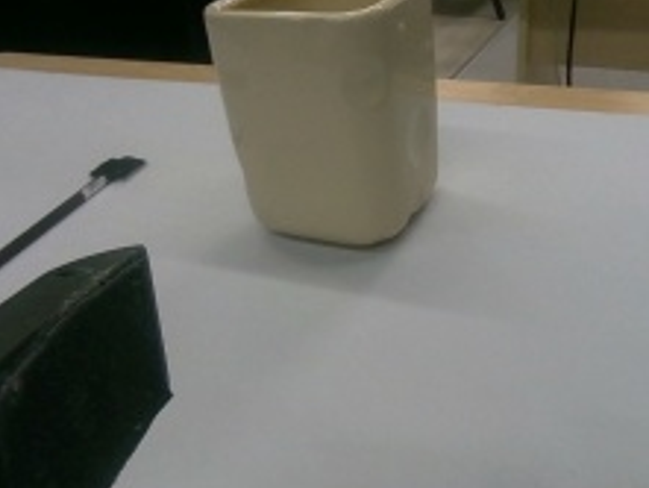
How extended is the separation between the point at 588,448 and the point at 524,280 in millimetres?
88

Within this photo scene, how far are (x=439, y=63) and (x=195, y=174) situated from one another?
2.526 meters

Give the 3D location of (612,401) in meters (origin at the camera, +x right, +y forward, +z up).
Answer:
(0.098, 0.202, -0.053)

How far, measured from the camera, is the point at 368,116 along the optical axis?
26.9cm

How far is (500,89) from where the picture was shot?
513mm

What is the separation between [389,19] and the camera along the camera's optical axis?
257 millimetres

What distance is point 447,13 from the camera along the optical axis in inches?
135.12

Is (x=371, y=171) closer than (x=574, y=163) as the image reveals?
Yes

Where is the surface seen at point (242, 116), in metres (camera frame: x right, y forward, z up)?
(-0.034, 0.293, 0.055)

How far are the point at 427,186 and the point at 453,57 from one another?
8.614ft

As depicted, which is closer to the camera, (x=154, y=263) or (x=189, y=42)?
(x=154, y=263)

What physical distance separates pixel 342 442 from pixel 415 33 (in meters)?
0.176

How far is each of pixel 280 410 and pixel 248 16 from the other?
0.500 feet

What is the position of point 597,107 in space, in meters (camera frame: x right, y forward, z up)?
(0.203, 0.456, 0.102)

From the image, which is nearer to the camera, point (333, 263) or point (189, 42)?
point (333, 263)

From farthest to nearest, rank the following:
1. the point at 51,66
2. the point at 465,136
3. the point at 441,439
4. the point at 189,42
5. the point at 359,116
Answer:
the point at 189,42, the point at 51,66, the point at 465,136, the point at 359,116, the point at 441,439

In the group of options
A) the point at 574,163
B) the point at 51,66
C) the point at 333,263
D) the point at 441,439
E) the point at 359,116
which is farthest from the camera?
the point at 51,66

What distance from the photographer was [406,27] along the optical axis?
0.895 ft

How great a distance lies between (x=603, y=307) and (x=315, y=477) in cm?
12.9

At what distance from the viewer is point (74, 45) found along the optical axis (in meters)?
1.524

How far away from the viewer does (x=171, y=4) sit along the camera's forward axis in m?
1.583

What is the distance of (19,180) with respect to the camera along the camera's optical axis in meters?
0.425

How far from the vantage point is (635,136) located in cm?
36.2
